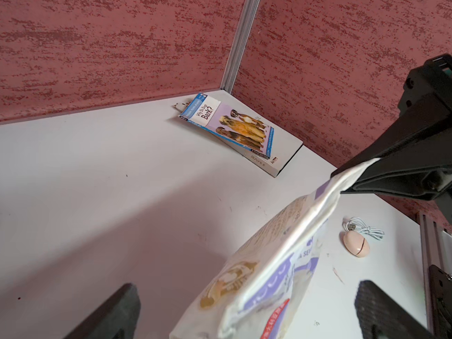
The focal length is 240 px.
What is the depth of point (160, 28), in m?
0.553
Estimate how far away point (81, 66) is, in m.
0.459
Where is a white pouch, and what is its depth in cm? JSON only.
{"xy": [276, 259], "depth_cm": 11.7}
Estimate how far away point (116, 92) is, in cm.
55.3
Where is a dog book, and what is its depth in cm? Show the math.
Pixel: (242, 130)
Endpoints: (188, 104), (271, 144)
Size in the image = √((271 − 188)² + (144 − 104)²) = 92 px
Actual size ≈ 22.8 cm
Distance from the camera = focal length × actual size / size in the image = 240 × 22.8 / 92 = 59.5 cm
